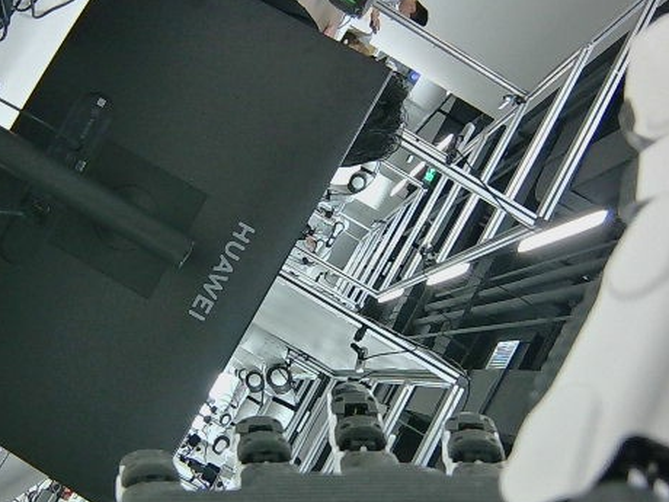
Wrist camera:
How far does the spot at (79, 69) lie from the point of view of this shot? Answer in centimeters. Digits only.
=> 69.6
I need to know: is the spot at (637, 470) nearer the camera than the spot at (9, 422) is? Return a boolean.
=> true
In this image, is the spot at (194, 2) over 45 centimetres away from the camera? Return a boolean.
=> true
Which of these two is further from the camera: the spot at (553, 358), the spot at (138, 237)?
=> spot at (138, 237)
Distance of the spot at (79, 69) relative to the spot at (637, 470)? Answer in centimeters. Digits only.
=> 72.0
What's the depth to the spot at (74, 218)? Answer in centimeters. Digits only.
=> 67.3
